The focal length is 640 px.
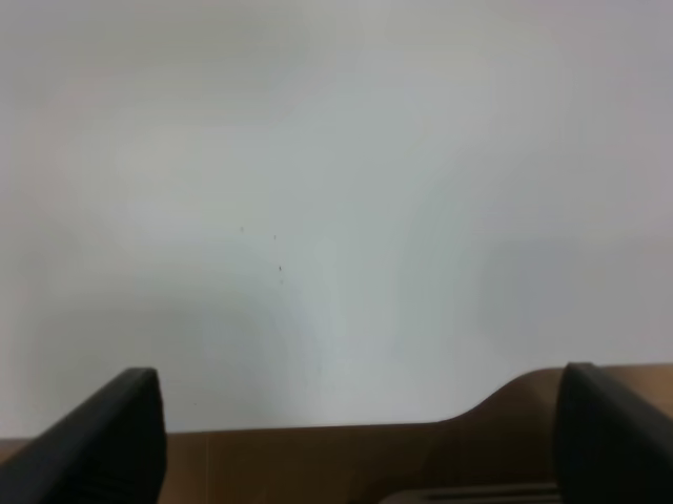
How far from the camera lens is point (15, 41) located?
1.100 ft

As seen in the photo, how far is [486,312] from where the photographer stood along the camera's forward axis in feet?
1.119

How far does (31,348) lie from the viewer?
0.332m

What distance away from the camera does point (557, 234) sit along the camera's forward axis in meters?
0.346

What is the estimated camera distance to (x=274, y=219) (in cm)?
34.2

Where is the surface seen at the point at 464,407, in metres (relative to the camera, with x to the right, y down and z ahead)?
(0.064, 0.080, 0.335)

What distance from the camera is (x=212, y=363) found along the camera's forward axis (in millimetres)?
334

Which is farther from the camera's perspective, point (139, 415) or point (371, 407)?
point (371, 407)

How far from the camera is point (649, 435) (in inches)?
3.63

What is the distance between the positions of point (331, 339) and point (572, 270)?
13.4 centimetres

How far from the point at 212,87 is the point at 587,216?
213 millimetres

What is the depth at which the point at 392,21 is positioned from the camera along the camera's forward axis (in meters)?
0.344

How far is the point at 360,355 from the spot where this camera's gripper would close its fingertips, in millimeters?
213

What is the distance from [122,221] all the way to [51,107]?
0.069 m

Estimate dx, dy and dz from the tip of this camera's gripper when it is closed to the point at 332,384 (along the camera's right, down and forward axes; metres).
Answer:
(-0.008, 0.037, 0.209)

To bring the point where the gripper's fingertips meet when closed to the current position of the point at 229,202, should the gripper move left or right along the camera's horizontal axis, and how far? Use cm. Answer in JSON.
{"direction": "left", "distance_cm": 6.4}

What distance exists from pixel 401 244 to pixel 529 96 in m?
0.106

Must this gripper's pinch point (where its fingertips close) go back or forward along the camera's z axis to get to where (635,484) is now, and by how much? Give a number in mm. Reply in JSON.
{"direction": "back", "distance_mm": 30}

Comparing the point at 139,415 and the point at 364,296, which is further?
the point at 364,296

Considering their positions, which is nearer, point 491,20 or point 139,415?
point 139,415

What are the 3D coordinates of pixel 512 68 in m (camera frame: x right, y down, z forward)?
(0.092, -0.101, 0.347)

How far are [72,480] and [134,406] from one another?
0.068 ft

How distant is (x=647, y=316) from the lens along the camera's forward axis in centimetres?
34.0

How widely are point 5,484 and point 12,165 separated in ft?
0.971

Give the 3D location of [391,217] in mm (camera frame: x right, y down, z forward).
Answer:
(27, -21, 344)
